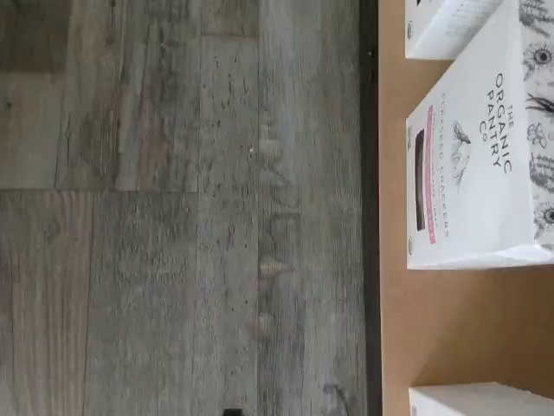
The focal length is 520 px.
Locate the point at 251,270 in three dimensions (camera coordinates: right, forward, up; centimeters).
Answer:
(-3.0, 46.9, -4.8)

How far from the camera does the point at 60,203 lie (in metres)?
0.473

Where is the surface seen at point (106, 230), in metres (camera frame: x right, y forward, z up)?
(-0.159, 0.468, -0.012)

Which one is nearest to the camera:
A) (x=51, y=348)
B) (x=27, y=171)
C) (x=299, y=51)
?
(x=51, y=348)

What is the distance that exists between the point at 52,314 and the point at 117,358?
68mm

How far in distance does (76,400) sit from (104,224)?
0.150 m

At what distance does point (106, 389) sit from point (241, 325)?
0.123 metres

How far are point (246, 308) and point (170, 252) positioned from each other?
8.5 cm

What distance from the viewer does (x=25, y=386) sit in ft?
1.441

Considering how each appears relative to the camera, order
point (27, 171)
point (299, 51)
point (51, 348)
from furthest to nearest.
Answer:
point (299, 51) → point (27, 171) → point (51, 348)

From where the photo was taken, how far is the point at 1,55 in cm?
50.1

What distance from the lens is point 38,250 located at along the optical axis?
0.461 metres

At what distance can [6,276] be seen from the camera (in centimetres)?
45.4

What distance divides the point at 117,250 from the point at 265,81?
21.3cm

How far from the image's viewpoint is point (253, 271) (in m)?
0.469

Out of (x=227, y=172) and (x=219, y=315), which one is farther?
(x=227, y=172)

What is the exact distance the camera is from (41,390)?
1.441 feet

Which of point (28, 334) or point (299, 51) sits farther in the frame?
point (299, 51)

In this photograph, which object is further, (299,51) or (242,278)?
(299,51)

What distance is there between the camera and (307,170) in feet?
1.629

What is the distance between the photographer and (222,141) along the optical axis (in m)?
0.498

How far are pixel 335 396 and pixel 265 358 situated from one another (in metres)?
0.068

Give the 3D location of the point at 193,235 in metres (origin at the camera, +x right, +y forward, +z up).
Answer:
(-0.083, 0.476, -0.016)
